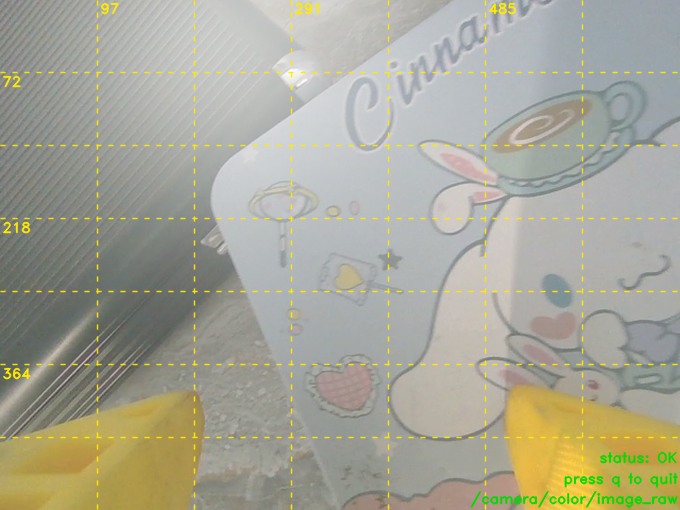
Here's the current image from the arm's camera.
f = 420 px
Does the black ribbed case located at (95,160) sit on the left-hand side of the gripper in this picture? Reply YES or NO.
YES
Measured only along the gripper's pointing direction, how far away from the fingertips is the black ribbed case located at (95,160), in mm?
98
